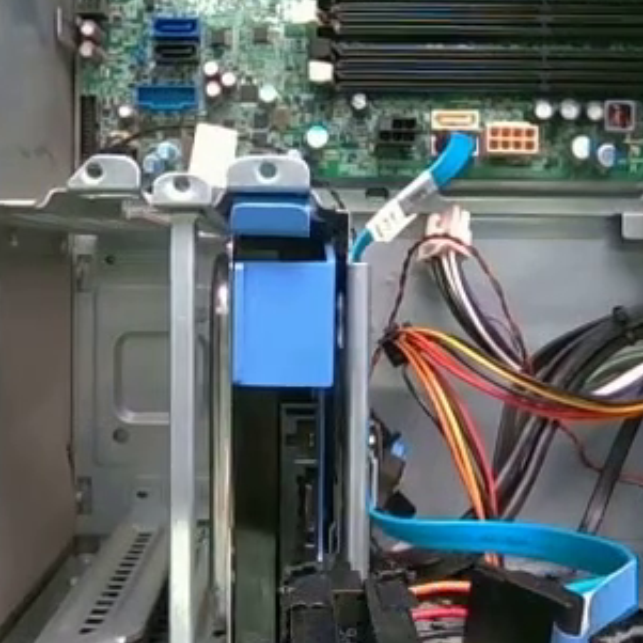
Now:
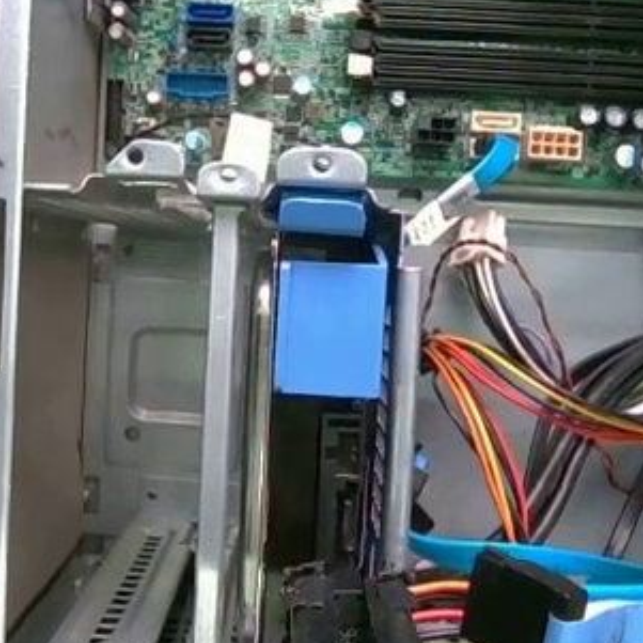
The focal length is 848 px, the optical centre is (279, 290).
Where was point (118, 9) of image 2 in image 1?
[88, 28]
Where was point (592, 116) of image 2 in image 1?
[547, 110]
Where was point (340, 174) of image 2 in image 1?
[285, 179]
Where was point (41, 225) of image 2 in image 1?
[20, 239]
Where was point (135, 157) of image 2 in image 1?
[94, 171]
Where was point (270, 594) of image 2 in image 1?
[240, 578]
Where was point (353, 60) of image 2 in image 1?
[314, 67]
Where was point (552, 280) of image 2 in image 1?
[519, 270]
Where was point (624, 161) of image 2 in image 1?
[581, 152]
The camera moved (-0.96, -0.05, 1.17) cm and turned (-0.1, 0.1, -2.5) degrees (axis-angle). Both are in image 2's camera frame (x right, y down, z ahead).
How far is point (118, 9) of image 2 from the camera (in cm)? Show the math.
In image 1: (88, 28)
Lens distortion: small
Without the rotation = (88, 28) rotated by (0.1, -0.1, 2.5) degrees = (98, 18)
Disparity in x = 98 - 118 = -20 px
Pixels from centre = 98 - 279 = -181 px
Depth = (focal length * move right - pixels from centre * move ahead) / disparity = (848 * (-0.96) - (-181) * 1.17) / (-20) = (-814.08 - (-211.77)) / (-20) = -602.31 / (-20) = 30.1 cm
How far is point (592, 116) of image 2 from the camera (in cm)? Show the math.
In image 1: (547, 110)
Lens distortion: small
Without the rotation = (547, 110) rotated by (0.1, -0.1, 2.5) degrees = (553, 120)
Disparity in x = 553 - 592 = -39 px
Pixels from centre = 553 - 279 = 274 px
Depth = (focal length * move right - pixels from centre * move ahead) / disparity = (848 * (-0.96) - 274 * 1.17) / (-39) = (-814.08 - 320.58) / (-39) = -1134.66 / (-39) = 29.1 cm
